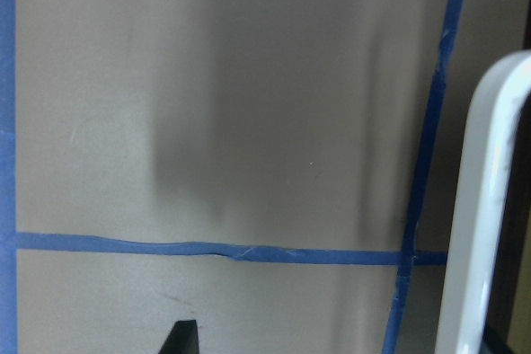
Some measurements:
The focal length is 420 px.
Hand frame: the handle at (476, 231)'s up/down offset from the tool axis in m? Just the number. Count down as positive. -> -0.039
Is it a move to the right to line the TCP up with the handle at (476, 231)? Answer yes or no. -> yes
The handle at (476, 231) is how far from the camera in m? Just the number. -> 0.151
